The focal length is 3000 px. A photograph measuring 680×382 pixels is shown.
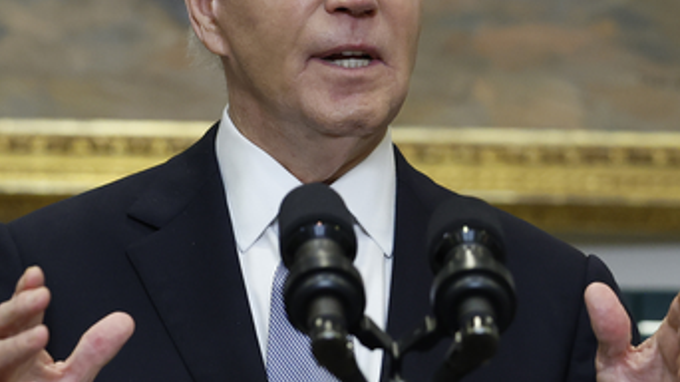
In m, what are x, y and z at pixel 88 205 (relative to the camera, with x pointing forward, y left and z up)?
(4.26, 0.36, -0.02)

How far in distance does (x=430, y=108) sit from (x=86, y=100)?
871mm

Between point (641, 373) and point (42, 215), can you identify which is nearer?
point (641, 373)

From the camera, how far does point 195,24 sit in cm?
457

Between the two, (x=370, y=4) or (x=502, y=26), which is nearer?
(x=370, y=4)

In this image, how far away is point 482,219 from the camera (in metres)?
2.67

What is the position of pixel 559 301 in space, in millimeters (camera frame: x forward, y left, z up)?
(4230, -309, -155)

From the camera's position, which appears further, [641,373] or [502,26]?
[502,26]

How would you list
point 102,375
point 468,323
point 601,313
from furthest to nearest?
point 102,375 → point 601,313 → point 468,323

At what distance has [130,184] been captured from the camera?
4.39 metres

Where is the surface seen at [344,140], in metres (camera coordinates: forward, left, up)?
(4.20, -0.01, 0.07)

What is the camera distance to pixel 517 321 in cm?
414

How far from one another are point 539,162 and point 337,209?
484 cm

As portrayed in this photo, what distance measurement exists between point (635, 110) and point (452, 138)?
0.50 meters

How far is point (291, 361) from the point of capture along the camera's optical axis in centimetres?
388

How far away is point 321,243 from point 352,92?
1435 millimetres

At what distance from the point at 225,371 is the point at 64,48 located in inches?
148

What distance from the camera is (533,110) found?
7607 millimetres

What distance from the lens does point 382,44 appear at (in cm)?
408

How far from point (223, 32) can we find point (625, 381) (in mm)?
1251

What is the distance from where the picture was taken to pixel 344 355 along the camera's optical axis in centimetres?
252

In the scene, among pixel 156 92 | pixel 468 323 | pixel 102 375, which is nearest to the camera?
pixel 468 323

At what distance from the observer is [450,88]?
7.62 m
